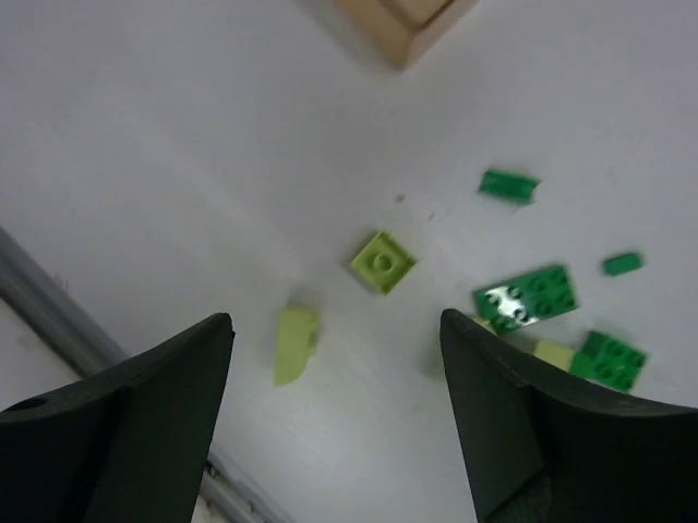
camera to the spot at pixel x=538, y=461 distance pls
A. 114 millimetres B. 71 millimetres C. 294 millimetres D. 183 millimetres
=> B
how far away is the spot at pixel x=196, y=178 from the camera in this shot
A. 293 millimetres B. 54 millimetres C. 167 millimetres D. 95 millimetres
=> A
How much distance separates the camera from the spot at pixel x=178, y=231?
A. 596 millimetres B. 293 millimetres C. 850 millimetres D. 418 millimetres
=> B
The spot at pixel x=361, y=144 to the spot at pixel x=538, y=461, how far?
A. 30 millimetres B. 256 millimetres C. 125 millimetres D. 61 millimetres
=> B
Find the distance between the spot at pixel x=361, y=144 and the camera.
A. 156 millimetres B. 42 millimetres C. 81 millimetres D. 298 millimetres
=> D
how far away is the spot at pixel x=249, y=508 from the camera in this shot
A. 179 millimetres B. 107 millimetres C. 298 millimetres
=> C
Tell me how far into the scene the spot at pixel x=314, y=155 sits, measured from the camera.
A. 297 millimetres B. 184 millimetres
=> A
